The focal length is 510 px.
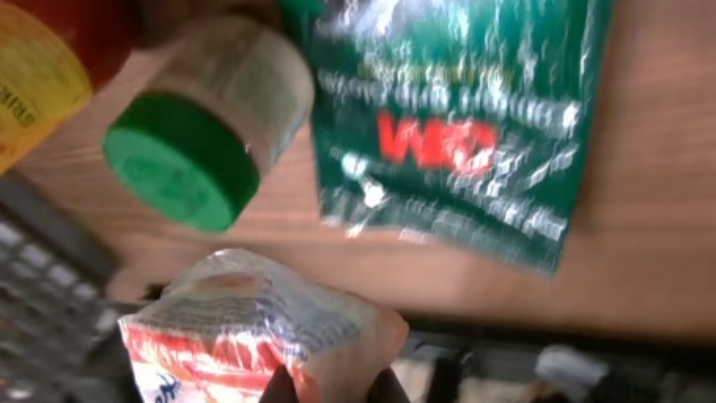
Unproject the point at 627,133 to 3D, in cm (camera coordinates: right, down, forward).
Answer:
(11.3, -2.9, 21.8)

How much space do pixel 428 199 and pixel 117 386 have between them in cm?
37.6

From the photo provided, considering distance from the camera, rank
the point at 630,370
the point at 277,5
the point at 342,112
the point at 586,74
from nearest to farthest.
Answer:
1. the point at 586,74
2. the point at 277,5
3. the point at 342,112
4. the point at 630,370

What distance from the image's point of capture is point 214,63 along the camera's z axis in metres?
0.212

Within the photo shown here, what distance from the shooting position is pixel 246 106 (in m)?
0.210

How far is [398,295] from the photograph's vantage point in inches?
16.07

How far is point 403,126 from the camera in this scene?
0.245 m

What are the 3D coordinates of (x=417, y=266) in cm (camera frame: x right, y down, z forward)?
(4.2, 4.6, 36.2)

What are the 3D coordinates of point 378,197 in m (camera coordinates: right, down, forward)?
(0.011, -0.002, 0.292)

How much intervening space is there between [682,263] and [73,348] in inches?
22.01

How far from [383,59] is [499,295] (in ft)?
0.665

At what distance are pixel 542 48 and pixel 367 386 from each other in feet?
0.492

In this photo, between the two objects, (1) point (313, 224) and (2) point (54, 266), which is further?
(2) point (54, 266)

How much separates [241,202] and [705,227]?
213mm

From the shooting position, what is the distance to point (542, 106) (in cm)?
20.8

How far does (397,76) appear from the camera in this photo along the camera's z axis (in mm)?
224

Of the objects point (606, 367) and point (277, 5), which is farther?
point (606, 367)

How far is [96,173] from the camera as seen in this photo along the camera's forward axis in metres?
0.426

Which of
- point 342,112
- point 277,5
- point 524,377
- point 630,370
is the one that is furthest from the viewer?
point 524,377

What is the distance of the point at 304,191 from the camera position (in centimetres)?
33.7

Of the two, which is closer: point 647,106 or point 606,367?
point 647,106

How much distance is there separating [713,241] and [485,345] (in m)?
0.181

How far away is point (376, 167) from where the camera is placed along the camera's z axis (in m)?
0.274
